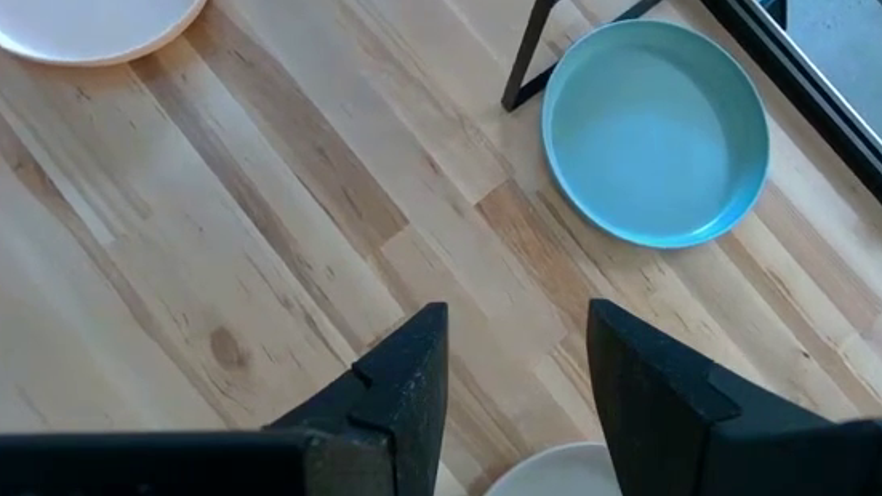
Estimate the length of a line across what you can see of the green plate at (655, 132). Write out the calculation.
Physical size ≈ 18.8 cm
Opposite edges: (569, 47), (740, 218)
Size in the image = √((740 - 569)² + (218 - 47)²) = 242 px
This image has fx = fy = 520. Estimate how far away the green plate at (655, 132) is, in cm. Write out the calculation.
Depth = focal length · physical size / size in the image = 520 · 18.8 / 242 = 40.4 cm
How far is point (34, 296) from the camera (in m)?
0.34
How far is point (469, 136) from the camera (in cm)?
40.2
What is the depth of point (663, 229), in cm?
40.5
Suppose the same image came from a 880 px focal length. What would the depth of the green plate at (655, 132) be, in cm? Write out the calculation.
Depth = focal length · physical size / size in the image = 880 · 18.8 / 242 = 68.4 cm
